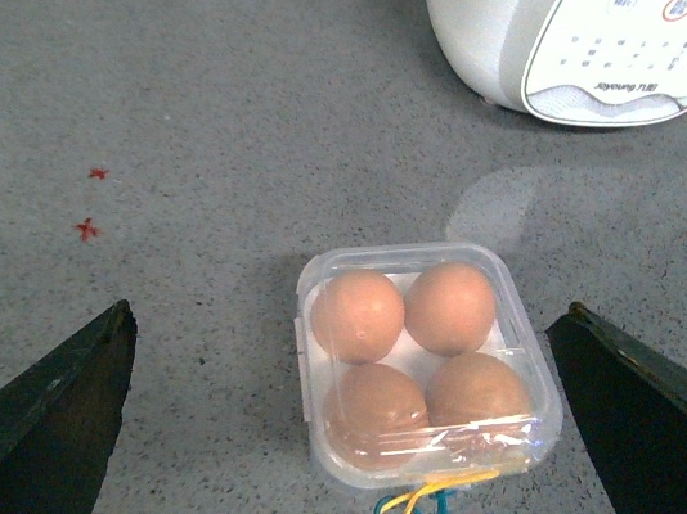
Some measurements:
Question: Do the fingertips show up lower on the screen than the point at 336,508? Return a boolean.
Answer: False.

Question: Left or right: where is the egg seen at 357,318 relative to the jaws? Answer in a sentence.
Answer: To center on the egg seen at 357,318, the arm must translate right.

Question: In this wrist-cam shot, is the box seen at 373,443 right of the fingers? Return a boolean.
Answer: true

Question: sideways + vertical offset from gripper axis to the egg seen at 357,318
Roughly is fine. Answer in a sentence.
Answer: The sideways and vertical offset from the gripper's axis to the egg seen at 357,318 is 2 cm to the right and 8 cm down.

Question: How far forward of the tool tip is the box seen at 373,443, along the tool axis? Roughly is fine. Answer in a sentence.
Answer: The approach depth from the fingertips to the box seen at 373,443 is about 4 cm.

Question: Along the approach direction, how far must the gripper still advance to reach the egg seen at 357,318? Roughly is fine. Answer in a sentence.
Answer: Along where the gripper points, the separation between its tips and the egg seen at 357,318 is 9 cm.

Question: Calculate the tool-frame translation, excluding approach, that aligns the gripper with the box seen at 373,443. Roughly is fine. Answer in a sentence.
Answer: To line the gripper up with the box seen at 373,443 in its own frame, it should move 2 cm to the right and 10 cm down.

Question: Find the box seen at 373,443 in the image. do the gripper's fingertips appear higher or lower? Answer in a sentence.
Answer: The gripper's fingertips are higher in the image.

